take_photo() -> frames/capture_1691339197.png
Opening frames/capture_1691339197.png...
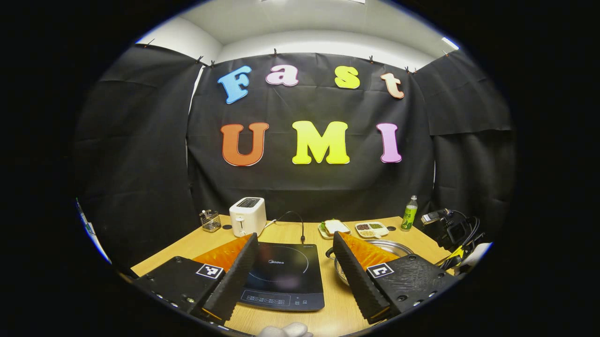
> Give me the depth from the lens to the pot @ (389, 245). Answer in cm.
About 38.4 centimeters
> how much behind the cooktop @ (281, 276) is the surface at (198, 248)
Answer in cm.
About 10.9 centimeters
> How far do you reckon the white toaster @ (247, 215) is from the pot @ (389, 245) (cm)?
About 55.5 centimeters
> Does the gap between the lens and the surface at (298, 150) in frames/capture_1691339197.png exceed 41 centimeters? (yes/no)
Yes
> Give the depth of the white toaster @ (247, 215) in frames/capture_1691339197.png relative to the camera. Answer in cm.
About 55.2 centimeters
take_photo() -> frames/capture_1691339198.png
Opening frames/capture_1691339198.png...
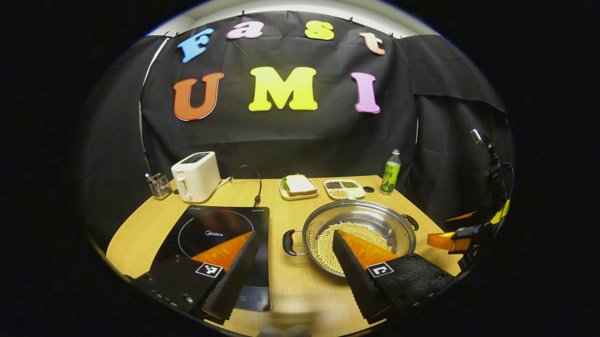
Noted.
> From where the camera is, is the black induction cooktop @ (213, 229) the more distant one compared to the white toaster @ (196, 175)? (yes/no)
No
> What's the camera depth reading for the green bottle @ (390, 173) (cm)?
About 49.8 centimeters
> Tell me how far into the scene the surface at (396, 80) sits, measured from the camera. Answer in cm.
About 63.7 centimeters
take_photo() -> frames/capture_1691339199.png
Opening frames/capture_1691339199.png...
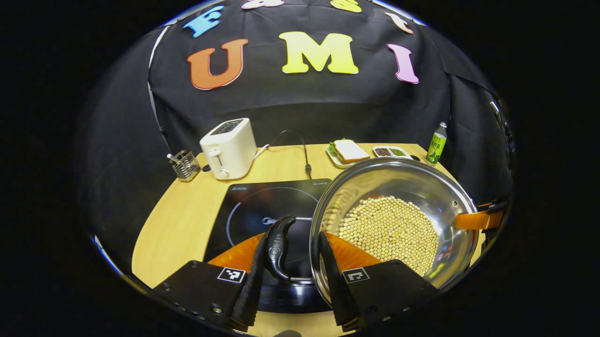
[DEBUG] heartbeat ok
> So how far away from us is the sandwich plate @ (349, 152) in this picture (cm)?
About 48.5 centimeters
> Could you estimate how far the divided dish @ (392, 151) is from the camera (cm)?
About 51.0 centimeters
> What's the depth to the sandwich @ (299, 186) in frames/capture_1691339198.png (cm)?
About 56.1 centimeters
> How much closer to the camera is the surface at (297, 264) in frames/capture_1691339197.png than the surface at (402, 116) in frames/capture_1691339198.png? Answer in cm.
36.8 centimeters
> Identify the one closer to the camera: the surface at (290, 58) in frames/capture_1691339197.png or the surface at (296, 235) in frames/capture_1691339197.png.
The surface at (296, 235) in frames/capture_1691339197.png
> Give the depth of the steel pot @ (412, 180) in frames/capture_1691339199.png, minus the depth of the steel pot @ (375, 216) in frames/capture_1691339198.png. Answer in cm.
-15.4 centimeters
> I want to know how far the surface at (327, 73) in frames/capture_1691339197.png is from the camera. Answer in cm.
About 84.1 centimeters
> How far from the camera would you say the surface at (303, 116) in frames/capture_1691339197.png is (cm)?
About 87.4 centimeters
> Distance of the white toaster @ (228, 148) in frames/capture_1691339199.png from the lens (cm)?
About 37.8 centimeters
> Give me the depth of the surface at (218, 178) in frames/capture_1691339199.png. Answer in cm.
About 43.1 centimeters
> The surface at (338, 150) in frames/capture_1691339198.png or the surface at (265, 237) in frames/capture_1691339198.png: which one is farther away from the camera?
The surface at (338, 150) in frames/capture_1691339198.png
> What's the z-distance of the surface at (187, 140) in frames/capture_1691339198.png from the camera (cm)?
About 62.9 centimeters
